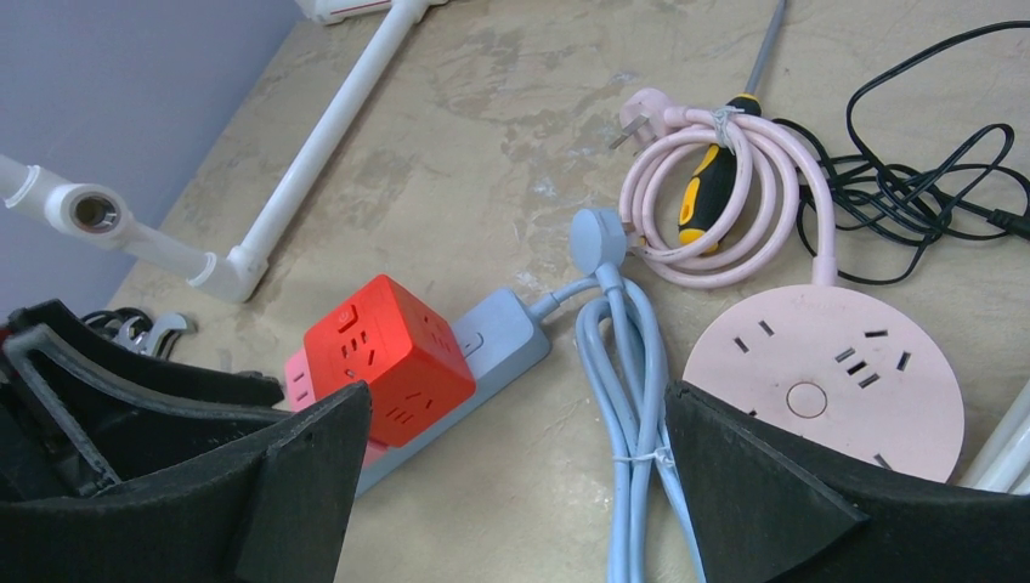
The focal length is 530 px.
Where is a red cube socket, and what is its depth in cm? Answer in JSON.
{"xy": [380, 343], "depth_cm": 25.4}
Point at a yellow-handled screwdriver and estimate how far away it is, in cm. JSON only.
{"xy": [709, 187], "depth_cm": 27.5}
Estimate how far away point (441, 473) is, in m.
0.310
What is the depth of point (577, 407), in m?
0.288
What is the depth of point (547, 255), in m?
0.343
